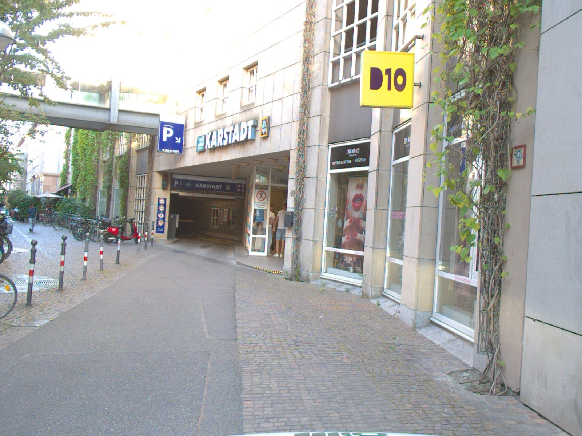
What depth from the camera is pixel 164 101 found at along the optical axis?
90.0 ft

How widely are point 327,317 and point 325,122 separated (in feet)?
20.8

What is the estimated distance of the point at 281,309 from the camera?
32.5 ft

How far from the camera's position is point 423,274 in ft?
28.5

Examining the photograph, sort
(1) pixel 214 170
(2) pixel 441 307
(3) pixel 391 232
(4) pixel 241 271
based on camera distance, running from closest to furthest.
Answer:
(2) pixel 441 307, (3) pixel 391 232, (4) pixel 241 271, (1) pixel 214 170

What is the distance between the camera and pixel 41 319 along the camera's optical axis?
9.10 metres

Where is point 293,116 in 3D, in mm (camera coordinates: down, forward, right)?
(-2589, 15636, 58)

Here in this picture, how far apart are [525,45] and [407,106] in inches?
144

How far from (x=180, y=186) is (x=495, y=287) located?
23995mm

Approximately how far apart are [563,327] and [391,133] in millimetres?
7514

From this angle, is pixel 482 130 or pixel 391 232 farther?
pixel 391 232

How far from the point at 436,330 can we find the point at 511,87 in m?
3.77

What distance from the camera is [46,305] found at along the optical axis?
33.3 feet

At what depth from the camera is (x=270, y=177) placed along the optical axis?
21182 millimetres

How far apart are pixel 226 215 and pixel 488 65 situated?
93.2 feet

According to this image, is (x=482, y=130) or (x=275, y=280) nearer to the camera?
(x=482, y=130)

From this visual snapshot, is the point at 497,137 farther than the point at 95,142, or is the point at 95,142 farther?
the point at 95,142

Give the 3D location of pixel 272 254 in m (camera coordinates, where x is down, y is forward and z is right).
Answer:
(1.28, 21.71, -0.69)

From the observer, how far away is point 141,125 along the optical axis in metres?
25.0

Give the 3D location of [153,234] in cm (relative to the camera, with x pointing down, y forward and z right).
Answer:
(65, 2509, -582)

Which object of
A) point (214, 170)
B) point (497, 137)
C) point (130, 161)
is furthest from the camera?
point (130, 161)

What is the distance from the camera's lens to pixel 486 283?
5772 mm

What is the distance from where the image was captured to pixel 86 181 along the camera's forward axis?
1820 inches
